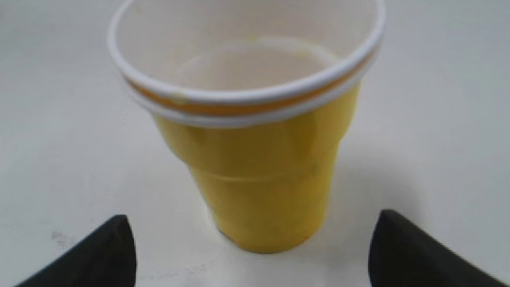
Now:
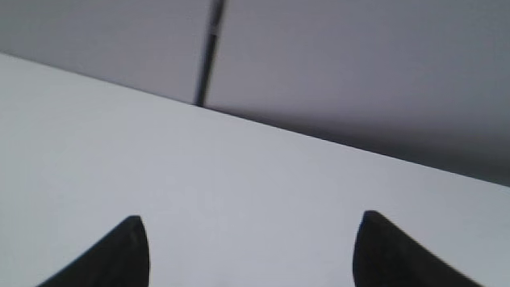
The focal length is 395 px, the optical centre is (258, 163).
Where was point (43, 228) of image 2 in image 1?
[106, 21]
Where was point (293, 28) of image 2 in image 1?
out of view
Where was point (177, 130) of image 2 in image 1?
out of view
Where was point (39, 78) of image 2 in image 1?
out of view
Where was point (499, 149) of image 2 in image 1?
out of view
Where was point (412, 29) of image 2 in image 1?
out of view
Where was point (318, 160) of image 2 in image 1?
out of view
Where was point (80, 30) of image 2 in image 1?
out of view
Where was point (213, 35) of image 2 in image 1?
out of view
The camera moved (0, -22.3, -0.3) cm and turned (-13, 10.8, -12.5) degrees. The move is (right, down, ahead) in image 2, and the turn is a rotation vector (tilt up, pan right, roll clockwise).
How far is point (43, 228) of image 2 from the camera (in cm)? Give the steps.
In image 1: (106, 21)
Lens distortion: small
Corrected for the turn = (106, 21) rotated by (13, -10.8, 12.5) degrees = (40, -160)
Shift in y = -160 - 228 = -388 px
Pixels from centre = -160 - 163 = -323 px
Depth = (focal length * move down - pixels from centre * move ahead) / shift = (395 * (-22.3) - (-323) * (-0.3)) / (-388) = (-8808.5 - 96.9) / (-388) = -8905.4 / (-388) = 23.0 cm
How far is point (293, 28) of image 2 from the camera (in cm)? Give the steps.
In image 1: out of view, so can't triangulate
Estimated depth ~ 25.4 cm
